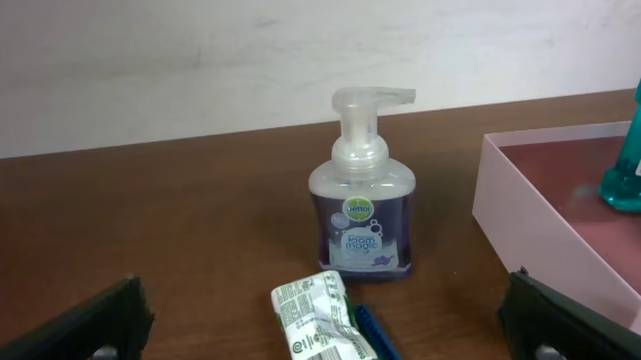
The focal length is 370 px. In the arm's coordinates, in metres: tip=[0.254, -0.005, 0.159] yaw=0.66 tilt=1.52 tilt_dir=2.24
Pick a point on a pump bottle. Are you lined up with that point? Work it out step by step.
Pump bottle: at (363, 181)
Where the gripper would land if lowered vertically: below the image
Offset right in the image ≈ 0.020 m
Offset up in the image ≈ 0.159 m
Image right, in the arm's axes = (cos(yaw), sin(yaw)) = (cos(0.66), sin(0.66)) = (0.790, 0.613)
Image up, in the arm's axes = (-sin(yaw), cos(yaw)) = (-0.613, 0.790)
Move = offset right × image right + offset up × image up = 0.020 × (0.790, 0.613) + 0.159 × (-0.613, 0.790) = (-0.082, 0.138) m
Goal = tip + move = (0.254, -0.005) + (-0.082, 0.138) = (0.172, 0.133) m
Length of the move = √((-0.082)² + 0.138²) = 0.161 m
Lined up (within 0.02 m)? 0.161 ≥ 0.02, so no
